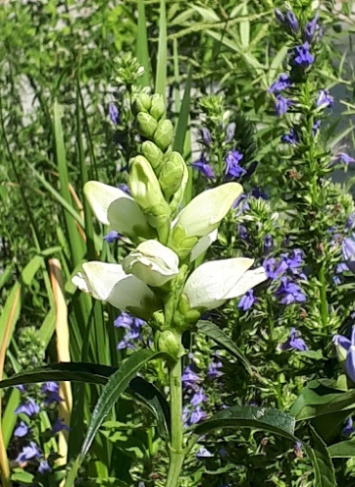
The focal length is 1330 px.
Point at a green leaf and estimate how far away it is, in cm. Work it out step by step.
Pixel: (250, 420)
Edges: (195, 426), (294, 421)
Size in pixels = √((294 - 195)² + (426 - 421)²) = 99 px
True size ≈ 3.2 cm
Distance from the camera = focal length · true size / size in pixels = 1330 · 3.2 / 99 = 43.0 cm
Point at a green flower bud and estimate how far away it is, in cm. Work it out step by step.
Pixel: (148, 192)
Edges: (134, 157), (162, 226)
Size in pixels = √((162 - 134)² + (226 - 157)²) = 74 px
True size ≈ 2.4 cm
Distance from the camera = focal length · true size / size in pixels = 1330 · 2.4 / 74 = 43.1 cm
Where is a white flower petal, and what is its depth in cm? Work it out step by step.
Pixel: (215, 282)
Edges: (188, 299), (248, 258)
Size in pixels = √((248 - 188)² + (299 - 258)²) = 73 px
True size ≈ 2.5 cm
Distance from the camera = focal length · true size / size in pixels = 1330 · 2.5 / 73 = 45.5 cm
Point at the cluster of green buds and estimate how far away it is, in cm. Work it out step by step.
Pixel: (163, 239)
Edges: (143, 93), (177, 358)
Size in pixels = √((177 - 143)² + (358 - 93)²) = 267 px
True size ≈ 9.0 cm
Distance from the camera = focal length · true size / size in pixels = 1330 · 9.0 / 267 = 44.8 cm
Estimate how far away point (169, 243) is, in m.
0.445
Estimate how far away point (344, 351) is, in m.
0.491
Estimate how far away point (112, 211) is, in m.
0.446
